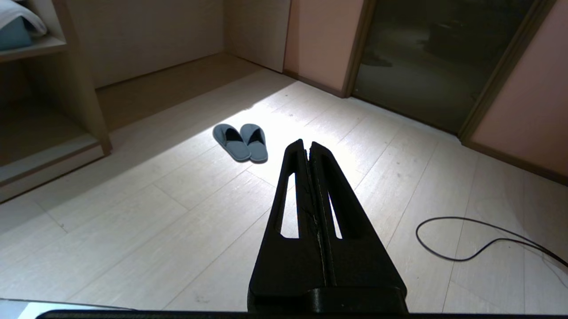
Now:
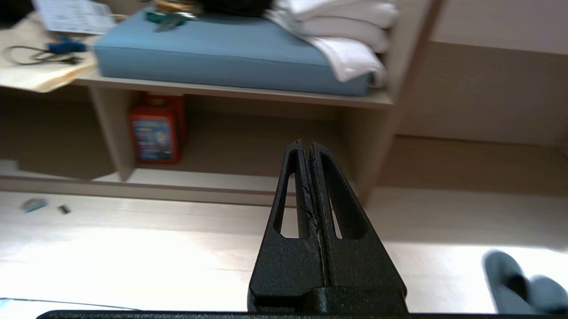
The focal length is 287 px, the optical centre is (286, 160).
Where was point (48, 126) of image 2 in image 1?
out of view
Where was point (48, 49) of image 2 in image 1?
out of view
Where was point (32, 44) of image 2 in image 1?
out of view
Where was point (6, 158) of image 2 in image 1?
out of view
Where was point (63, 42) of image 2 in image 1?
out of view
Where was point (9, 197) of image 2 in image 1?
out of view
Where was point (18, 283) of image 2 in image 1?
out of view
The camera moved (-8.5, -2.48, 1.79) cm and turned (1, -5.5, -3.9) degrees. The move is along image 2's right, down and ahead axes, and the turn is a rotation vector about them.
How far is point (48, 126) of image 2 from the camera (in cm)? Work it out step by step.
Same point in image 1: out of view, so can't triangulate
Estimated depth ≈ 109.7 cm
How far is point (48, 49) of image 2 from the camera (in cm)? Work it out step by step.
Same point in image 1: out of view, so can't triangulate
Estimated depth ≈ 78.6 cm
